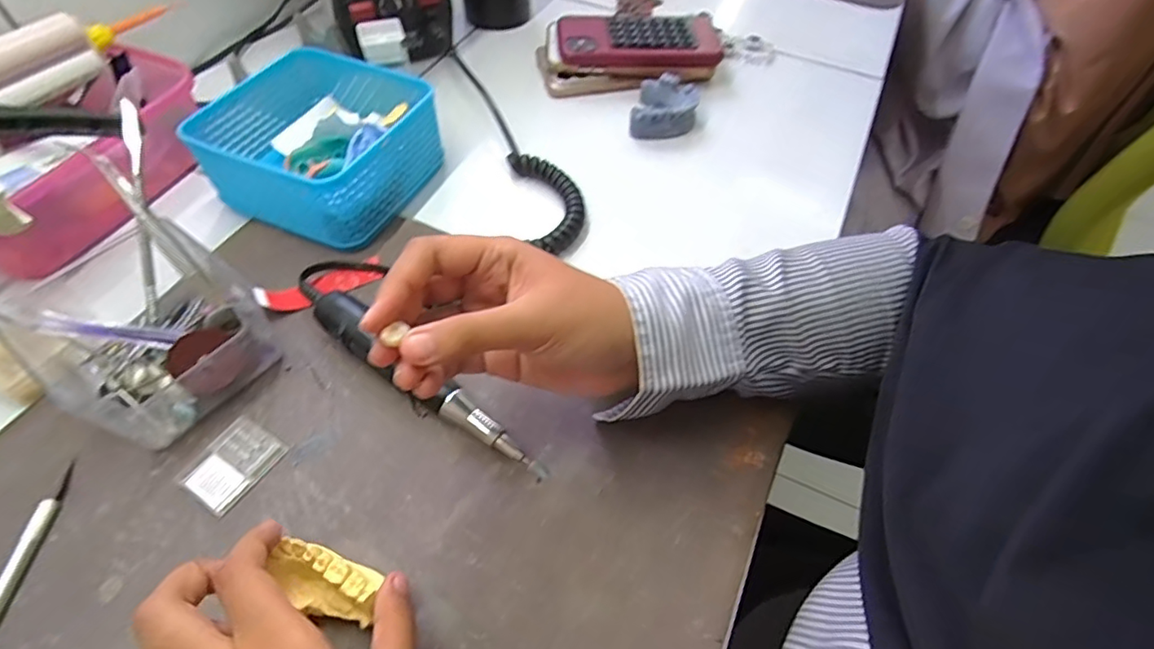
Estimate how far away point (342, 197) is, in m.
0.38
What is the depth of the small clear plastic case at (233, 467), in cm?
29.9
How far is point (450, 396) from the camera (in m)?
0.31
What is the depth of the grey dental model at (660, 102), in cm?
48.3
